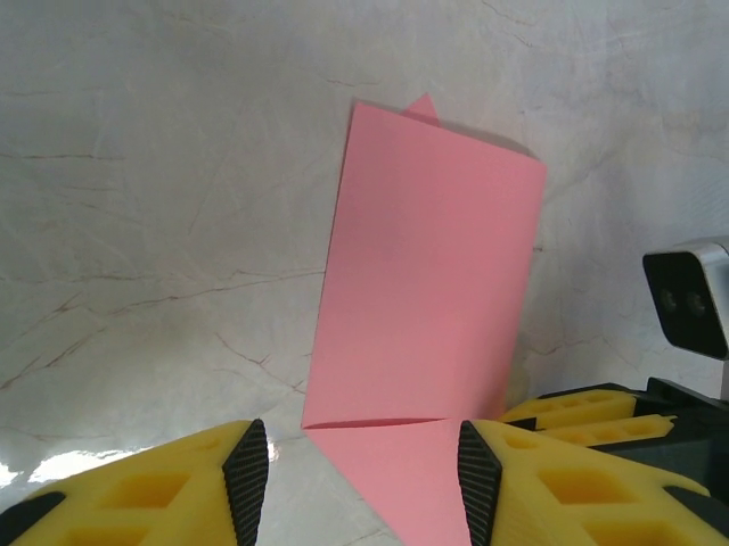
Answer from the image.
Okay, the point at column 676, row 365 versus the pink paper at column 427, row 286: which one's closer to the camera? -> the pink paper at column 427, row 286
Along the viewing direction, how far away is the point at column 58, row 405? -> 0.098 meters
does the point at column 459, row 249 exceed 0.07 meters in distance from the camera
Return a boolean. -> true
